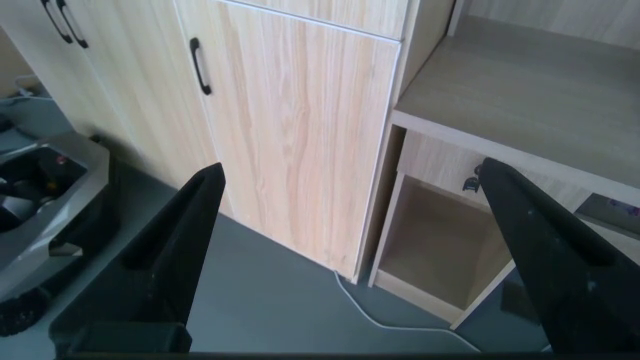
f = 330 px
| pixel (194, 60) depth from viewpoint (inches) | 26 |
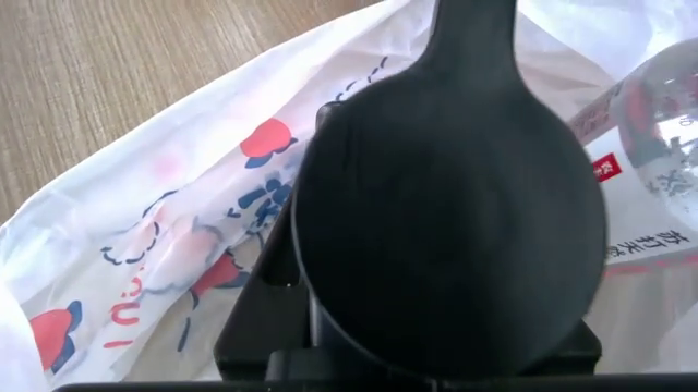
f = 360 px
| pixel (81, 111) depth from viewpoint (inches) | 9 |
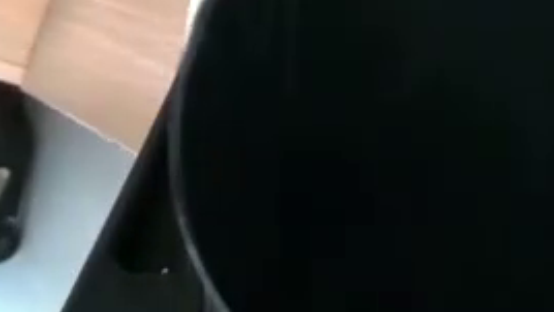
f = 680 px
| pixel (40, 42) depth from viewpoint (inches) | 32 |
